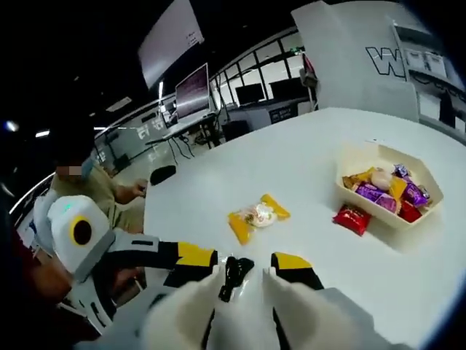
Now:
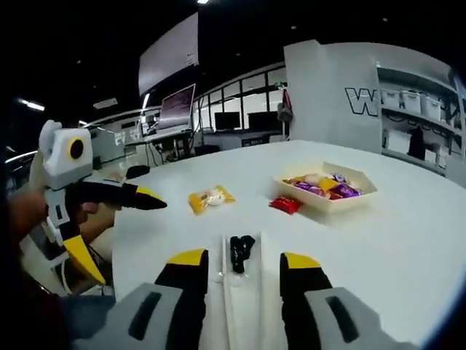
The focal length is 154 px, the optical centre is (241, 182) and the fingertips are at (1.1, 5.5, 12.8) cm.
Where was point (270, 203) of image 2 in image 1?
[333, 217]
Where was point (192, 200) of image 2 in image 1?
[234, 222]
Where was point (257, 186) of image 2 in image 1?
[310, 185]
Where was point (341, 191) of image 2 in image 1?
[409, 195]
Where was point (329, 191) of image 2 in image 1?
[400, 198]
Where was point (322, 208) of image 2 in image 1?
[395, 227]
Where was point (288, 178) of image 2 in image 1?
[348, 174]
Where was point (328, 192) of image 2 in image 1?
[398, 201]
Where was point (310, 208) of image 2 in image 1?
[380, 223]
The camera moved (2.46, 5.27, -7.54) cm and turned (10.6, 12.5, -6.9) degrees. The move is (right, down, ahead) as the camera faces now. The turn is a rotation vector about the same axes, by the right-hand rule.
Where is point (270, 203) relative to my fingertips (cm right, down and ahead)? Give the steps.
Same point in image 1: (333, 217)
Lens distortion: too large to triangulate
Depth by eye ≈ 24.7 cm
Right of the camera = (x - centre x) · depth / focal length = (270 - 241) · 24.7 / 154 = 4.7 cm
Down from the camera = (y - centre y) · depth / focal length = (203 - 182) · 24.7 / 154 = 3.4 cm
From the fingertips = (right, down, depth) - fingertips = (4.7, 3.4, 24.7) - (1.1, 5.5, 12.8) = (3.6, -2.1, 11.9) cm
Would the fingertips close on that exact spot? no
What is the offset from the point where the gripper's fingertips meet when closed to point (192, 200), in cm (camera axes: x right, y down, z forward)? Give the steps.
Same point in image 1: (234, 222)
Lens distortion: small
Without the rotation = (234, 222) rotated by (-10.6, -12.5, 6.9) degrees = (190, 253)
Disparity in y = 253 - 200 = 53 px
Pixels from centre = 253 - 182 = 71 px
Depth = (focal length · move down - pixels from centre · move ahead) / disparity = (154 · 5.27 - 71 · (-7.54)) / 53 = (811.58 - (-535.34)) / 53 = 1346.92 / 53 = 25.4 cm
Right of the camera ≈ -8.5 cm
Down from the camera ≈ 3.1 cm
From the fingertips = (right, down, depth) - fingertips = (-8.5, 3.1, 25.4) - (1.1, 5.5, 12.8) = (-9.6, -2.4, 12.6) cm
Would the fingertips close on that exact spot? no
